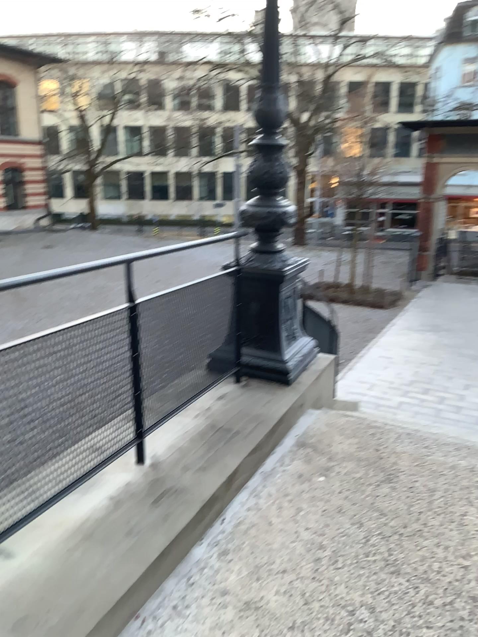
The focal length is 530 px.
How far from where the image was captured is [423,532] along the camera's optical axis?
7.58 feet

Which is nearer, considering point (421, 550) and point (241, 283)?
point (421, 550)

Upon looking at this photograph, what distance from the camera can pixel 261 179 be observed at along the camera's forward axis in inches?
134

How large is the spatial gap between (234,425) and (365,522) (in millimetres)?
887

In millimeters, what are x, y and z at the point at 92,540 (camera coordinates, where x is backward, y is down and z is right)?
(-2045, 887, -566)

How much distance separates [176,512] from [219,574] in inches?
11.7

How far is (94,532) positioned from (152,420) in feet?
2.26

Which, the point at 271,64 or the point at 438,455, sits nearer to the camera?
the point at 438,455

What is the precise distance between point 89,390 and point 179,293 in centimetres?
78

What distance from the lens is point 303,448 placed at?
10.0ft

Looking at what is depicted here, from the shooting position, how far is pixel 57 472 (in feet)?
6.81

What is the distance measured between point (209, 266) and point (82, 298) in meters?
1.04

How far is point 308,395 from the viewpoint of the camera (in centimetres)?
374

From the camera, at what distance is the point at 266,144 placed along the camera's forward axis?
3340 mm

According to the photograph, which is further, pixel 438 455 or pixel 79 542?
pixel 438 455

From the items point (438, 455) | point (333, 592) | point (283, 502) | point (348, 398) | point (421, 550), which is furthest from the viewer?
point (348, 398)

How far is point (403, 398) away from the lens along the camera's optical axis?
4086 mm

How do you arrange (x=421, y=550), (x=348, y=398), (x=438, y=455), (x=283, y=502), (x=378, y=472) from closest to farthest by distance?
(x=421, y=550)
(x=283, y=502)
(x=378, y=472)
(x=438, y=455)
(x=348, y=398)

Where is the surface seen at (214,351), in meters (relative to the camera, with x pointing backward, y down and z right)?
(-3.21, 0.24, -0.15)

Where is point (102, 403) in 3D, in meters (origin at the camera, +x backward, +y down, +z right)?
(-2.28, 0.40, -0.59)

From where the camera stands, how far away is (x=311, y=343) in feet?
13.3

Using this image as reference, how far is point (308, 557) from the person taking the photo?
7.09ft

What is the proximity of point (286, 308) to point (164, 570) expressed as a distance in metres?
2.05
